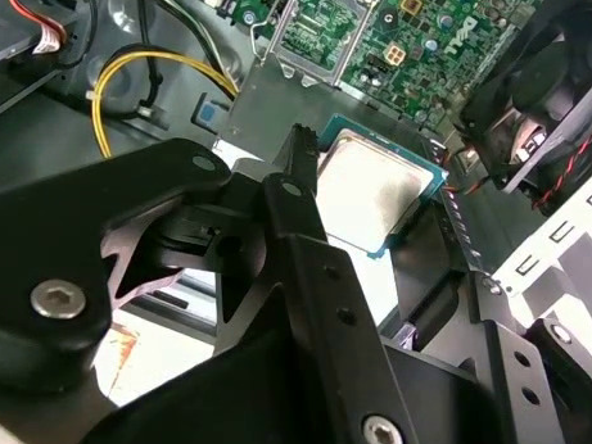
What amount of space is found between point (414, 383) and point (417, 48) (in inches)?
11.09

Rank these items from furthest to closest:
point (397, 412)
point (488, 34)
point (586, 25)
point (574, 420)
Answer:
1. point (488, 34)
2. point (586, 25)
3. point (574, 420)
4. point (397, 412)

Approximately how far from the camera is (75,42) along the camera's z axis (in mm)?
344

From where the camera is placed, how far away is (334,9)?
12.48 inches

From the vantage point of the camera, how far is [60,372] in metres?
0.065

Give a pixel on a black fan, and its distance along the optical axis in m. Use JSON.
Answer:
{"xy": [570, 78], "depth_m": 0.218}

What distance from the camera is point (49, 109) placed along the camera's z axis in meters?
0.351

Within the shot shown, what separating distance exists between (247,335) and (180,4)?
28.6 cm

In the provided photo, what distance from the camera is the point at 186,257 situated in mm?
109

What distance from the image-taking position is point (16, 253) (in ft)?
0.230

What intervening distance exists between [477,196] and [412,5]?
0.124 m

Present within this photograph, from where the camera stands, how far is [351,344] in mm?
76

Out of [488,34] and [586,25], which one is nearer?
[586,25]

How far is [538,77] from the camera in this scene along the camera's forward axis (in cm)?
23.5

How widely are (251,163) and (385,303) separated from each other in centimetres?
15.4

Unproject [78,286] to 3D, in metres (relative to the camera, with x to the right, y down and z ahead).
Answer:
(-0.029, 0.009, 0.070)

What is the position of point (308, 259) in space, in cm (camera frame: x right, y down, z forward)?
(0.2, 0.7, 9.0)

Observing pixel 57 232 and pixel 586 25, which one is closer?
pixel 57 232
